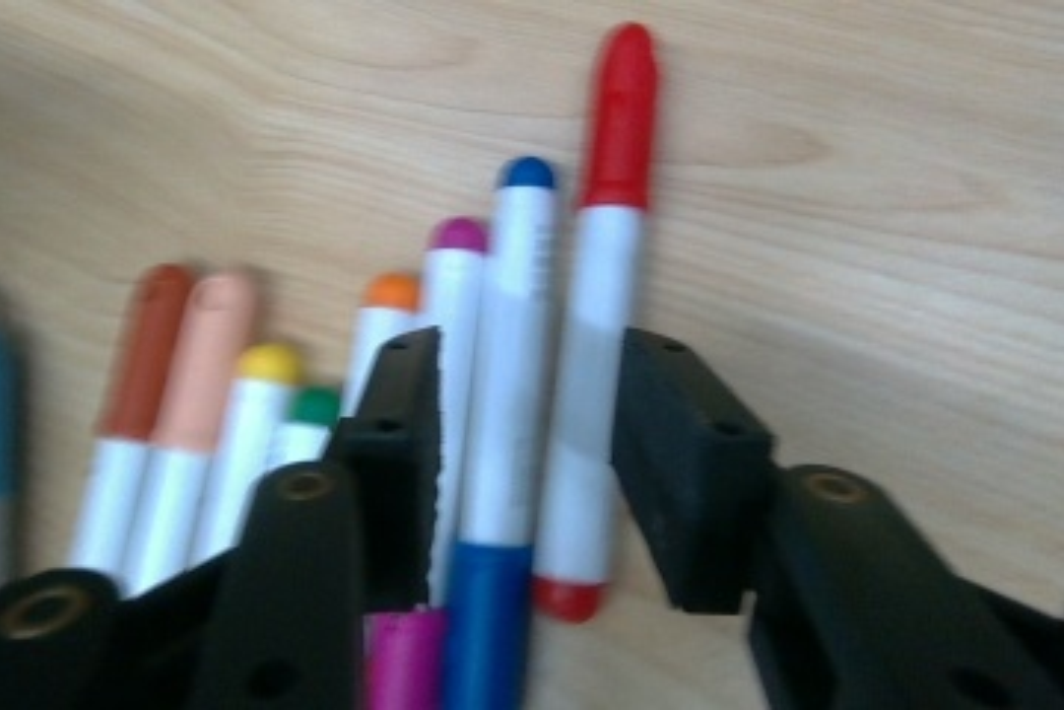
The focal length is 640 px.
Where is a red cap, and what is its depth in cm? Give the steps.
Pixel: (625, 102)
Endpoints: (594, 113), (656, 119)
Size in pixels = √((656 − 594)² + (119 − 113)²) = 62 px
Real size ≈ 1.4 cm
Depth = focal length × real size / size in pixels = 640 × 1.4 / 62 = 14.5 cm
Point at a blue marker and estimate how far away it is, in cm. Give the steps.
Pixel: (492, 569)
Endpoints: (467, 431), (538, 437)
Size in pixels = √((538 − 467)² + (437 − 431)²) = 71 px
Real size ≈ 1.6 cm
Depth = focal length × real size / size in pixels = 640 × 1.6 / 71 = 14.4 cm
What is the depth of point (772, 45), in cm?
15.5
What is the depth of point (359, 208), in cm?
17.4
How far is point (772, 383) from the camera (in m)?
0.143
